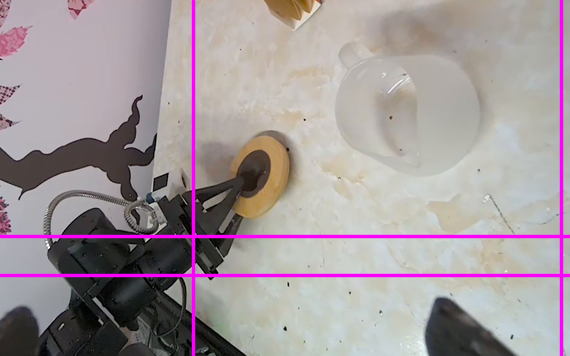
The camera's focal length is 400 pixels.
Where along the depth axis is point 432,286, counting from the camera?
About 39.2cm

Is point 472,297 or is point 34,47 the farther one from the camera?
Point 34,47

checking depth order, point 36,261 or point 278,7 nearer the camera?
Point 278,7

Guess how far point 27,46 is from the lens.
About 61.5cm

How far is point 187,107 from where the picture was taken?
About 67.4cm

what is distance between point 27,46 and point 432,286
About 68.7cm

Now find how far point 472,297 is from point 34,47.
About 71.0cm

